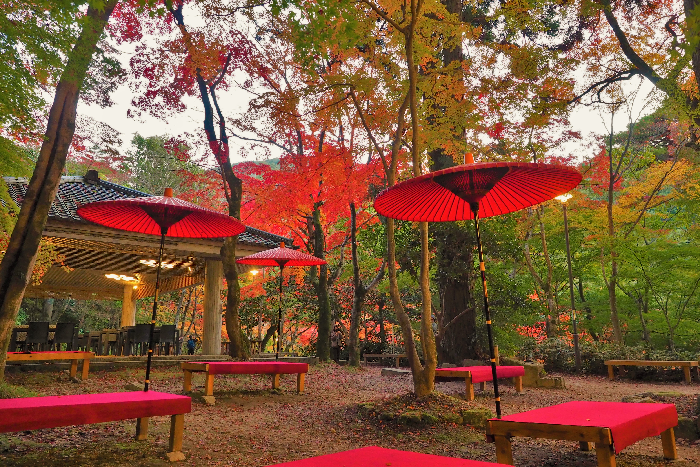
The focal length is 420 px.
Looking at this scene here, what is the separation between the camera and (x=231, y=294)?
9363 mm

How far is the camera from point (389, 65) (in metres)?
6.07

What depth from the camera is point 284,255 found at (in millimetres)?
7487

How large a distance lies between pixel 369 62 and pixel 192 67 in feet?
14.7

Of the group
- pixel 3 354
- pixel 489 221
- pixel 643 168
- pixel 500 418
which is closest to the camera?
pixel 500 418

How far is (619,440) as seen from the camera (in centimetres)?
254

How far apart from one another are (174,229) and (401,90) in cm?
369

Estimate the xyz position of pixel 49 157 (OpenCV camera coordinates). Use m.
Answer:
(-3.83, -0.97, 5.30)

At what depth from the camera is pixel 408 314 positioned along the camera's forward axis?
15612mm

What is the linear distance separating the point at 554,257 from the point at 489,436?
15.2 meters

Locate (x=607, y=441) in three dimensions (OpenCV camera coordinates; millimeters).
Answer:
(1510, 1223, 2445)

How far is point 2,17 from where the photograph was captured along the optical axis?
4445 mm

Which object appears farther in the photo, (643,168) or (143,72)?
(643,168)

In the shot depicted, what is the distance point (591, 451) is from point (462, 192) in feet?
8.68

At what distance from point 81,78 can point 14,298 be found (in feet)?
9.01

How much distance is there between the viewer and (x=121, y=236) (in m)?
8.98

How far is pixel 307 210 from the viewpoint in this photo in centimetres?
1280

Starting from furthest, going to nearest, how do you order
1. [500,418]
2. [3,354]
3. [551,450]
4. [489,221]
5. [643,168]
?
[643,168], [489,221], [3,354], [551,450], [500,418]

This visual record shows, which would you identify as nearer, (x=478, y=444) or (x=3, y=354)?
(x=478, y=444)

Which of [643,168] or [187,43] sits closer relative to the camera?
[187,43]

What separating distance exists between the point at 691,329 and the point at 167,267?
48.9ft

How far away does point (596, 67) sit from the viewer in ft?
31.5

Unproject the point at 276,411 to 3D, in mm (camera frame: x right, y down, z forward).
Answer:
(-998, 2423, 5658)
